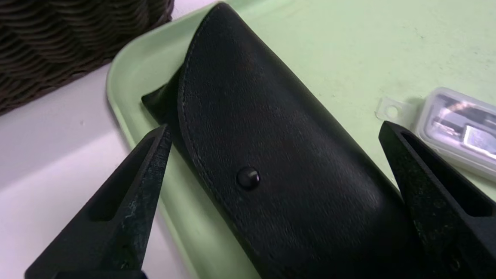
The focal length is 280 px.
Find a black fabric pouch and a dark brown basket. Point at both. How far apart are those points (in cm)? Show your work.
Black fabric pouch: at (321, 225), depth ≈ 10.6 cm
Dark brown basket: at (56, 31), depth ≈ 13.3 cm
Difference in the image plane ≈ 14.8 cm
Depth difference = 13.3 - 10.6 = 2.7 cm
Straight-line distance = √(difference in the image plane² + depth difference²) = √(14.8² + 2.7²) = 15.0 cm
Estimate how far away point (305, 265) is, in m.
0.103
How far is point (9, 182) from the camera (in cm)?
15.5
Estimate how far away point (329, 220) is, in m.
0.106
